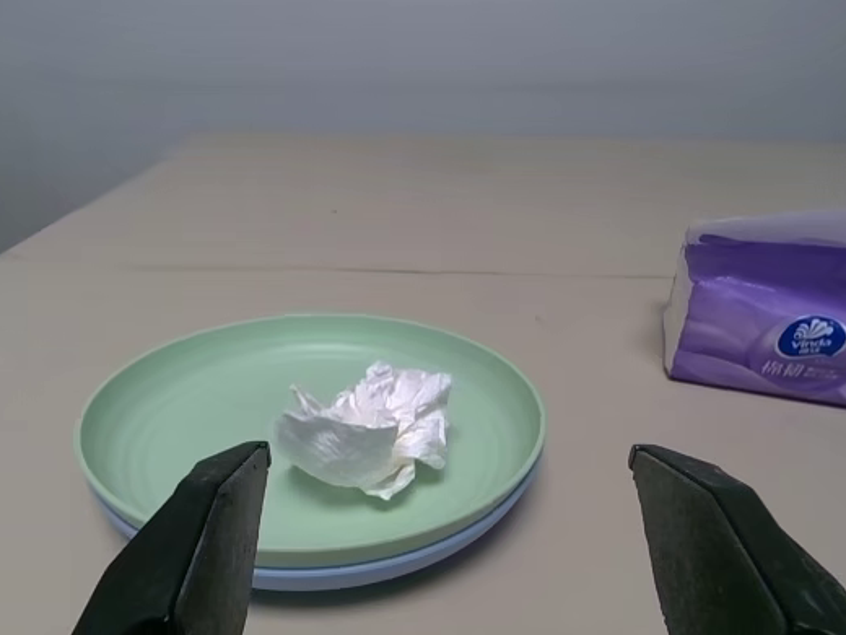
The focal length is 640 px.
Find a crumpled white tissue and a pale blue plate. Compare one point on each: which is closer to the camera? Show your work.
Crumpled white tissue: pixel (363, 429), depth ~ 22.4 cm
Pale blue plate: pixel (357, 569), depth ~ 20.3 cm
Comparison: 20.3 < 22.4
Closer to the camera: pale blue plate
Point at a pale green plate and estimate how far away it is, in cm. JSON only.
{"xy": [210, 409], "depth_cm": 29.7}
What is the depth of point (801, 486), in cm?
26.8
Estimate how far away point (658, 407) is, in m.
0.320
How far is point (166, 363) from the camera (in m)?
0.308
